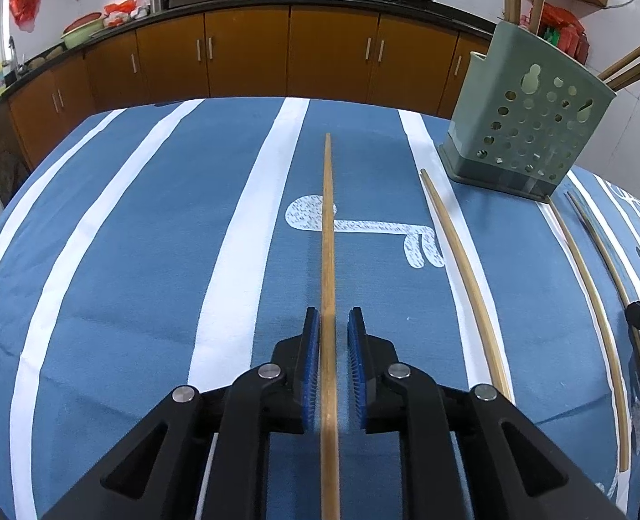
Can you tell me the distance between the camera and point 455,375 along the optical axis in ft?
0.386

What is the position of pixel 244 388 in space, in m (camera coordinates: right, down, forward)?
(-0.022, 0.036, 0.071)

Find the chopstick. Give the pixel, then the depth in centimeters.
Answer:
(328, 297), 13.4 centimeters

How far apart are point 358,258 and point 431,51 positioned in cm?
130.9

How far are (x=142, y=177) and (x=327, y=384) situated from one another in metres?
0.208

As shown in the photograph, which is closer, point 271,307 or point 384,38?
point 271,307

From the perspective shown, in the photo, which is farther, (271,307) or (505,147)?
(505,147)

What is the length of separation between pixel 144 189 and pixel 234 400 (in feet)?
0.612

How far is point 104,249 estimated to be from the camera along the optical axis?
0.482ft

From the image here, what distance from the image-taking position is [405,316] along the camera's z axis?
13.7 centimetres

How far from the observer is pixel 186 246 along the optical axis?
6.05 inches

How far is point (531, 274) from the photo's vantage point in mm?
158

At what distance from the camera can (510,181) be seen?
8.03 inches

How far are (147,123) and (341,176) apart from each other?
0.780 ft

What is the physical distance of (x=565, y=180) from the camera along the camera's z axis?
25.7 cm

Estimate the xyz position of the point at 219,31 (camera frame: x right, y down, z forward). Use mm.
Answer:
(-453, -977, 862)

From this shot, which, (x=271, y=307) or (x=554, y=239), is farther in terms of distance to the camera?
(x=554, y=239)

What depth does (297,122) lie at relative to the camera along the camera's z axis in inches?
9.85

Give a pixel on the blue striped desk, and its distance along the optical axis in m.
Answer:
(130,270), 0.140 m
